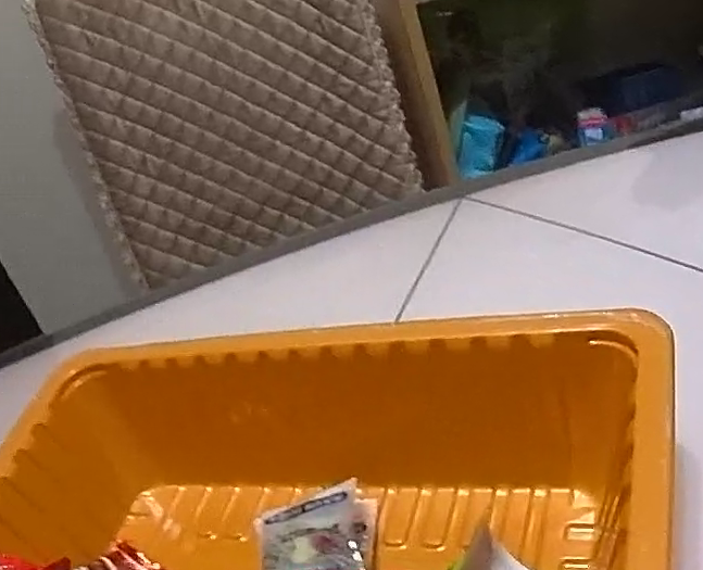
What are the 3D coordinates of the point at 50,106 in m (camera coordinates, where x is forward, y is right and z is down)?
(1.280, -0.500, -0.316)

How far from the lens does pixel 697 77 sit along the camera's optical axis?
1.203 metres

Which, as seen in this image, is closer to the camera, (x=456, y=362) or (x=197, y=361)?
(x=456, y=362)

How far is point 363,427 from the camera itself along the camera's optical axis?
1.070 feet

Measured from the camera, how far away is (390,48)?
3.391ft

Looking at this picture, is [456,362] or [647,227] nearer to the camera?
[456,362]

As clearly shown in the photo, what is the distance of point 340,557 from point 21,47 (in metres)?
1.192

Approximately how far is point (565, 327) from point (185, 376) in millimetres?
164

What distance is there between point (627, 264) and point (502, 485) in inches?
6.71

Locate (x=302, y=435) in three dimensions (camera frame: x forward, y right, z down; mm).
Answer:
(338, -21, 63)

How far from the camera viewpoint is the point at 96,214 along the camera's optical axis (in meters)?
1.390

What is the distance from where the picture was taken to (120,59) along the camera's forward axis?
103.1 centimetres

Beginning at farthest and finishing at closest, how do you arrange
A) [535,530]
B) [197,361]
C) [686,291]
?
[686,291], [197,361], [535,530]

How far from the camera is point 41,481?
0.336 meters

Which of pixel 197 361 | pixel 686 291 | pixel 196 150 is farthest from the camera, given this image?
pixel 196 150

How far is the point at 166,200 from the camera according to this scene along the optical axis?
1.115m

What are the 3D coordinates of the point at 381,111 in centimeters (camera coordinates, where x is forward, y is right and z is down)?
(108.6, 3.8, -23.7)

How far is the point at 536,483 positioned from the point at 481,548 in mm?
55

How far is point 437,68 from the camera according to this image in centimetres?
116.4

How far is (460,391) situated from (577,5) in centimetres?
115.5

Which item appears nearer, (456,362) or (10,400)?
(456,362)

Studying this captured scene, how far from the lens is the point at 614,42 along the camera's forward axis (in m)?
1.296

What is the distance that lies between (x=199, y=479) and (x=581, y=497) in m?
0.178
